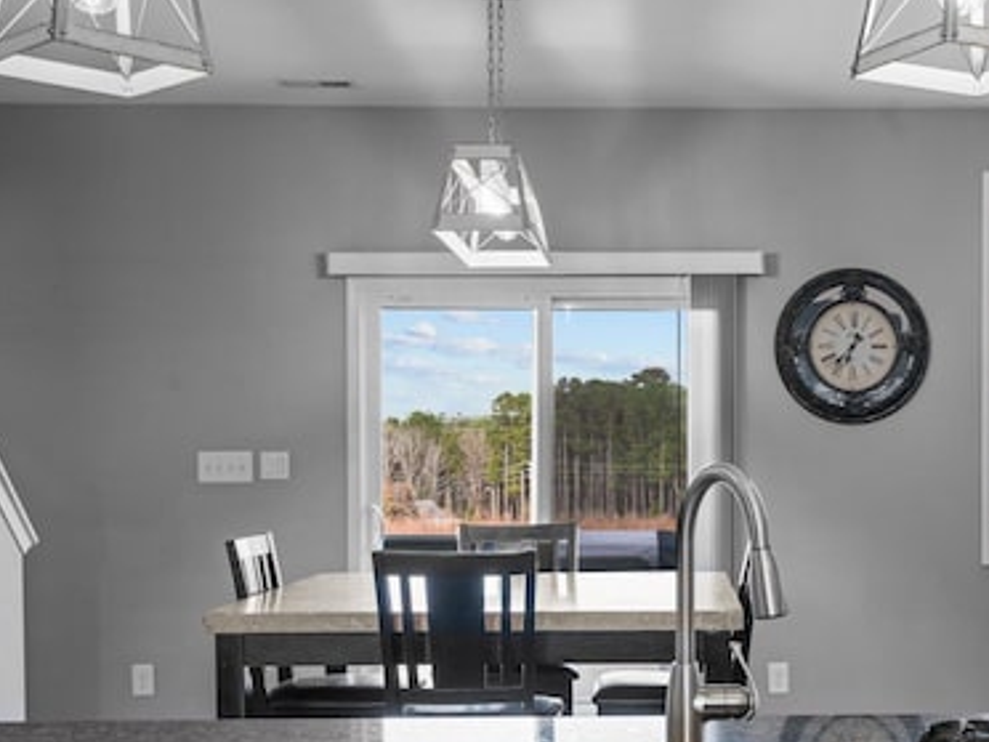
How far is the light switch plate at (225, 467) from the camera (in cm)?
537.5
